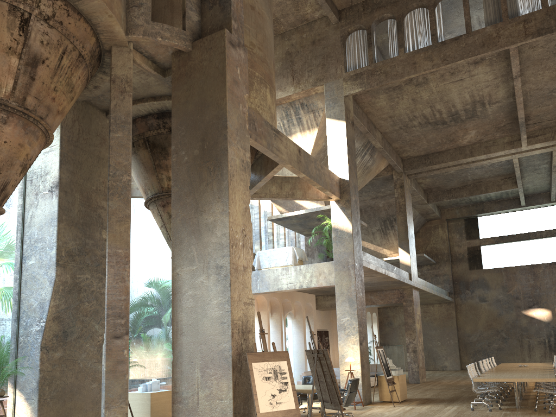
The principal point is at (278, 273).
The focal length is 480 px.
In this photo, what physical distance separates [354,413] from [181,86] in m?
8.00

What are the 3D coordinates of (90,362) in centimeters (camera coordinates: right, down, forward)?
(-358, 171, 912)

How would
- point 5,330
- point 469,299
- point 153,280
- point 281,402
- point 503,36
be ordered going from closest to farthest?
point 281,402 < point 503,36 < point 469,299 < point 5,330 < point 153,280

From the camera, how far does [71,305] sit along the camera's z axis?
28.4 ft

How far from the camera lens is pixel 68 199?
28.5 feet

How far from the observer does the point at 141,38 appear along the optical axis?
7306mm

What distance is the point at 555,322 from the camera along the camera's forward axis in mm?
25111

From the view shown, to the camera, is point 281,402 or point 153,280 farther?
point 153,280

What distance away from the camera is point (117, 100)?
24.1ft

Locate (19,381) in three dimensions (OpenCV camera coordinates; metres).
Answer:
(-4.56, 1.91, 8.42)

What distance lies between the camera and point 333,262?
547 inches

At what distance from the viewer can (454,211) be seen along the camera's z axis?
28.0 metres

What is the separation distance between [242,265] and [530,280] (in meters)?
23.6

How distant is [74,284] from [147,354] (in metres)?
41.7

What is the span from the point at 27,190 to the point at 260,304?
967 cm

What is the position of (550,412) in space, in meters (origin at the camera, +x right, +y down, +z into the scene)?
(5.83, 2.98, 10.19)

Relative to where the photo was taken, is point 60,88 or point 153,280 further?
point 153,280

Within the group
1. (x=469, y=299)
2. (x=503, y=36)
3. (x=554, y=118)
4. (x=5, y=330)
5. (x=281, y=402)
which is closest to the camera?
(x=281, y=402)

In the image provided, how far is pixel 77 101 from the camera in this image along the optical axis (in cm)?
905

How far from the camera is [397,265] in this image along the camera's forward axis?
28.0 m

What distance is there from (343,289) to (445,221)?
1736cm

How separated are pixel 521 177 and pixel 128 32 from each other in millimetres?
21327

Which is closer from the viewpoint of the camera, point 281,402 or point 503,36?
point 281,402
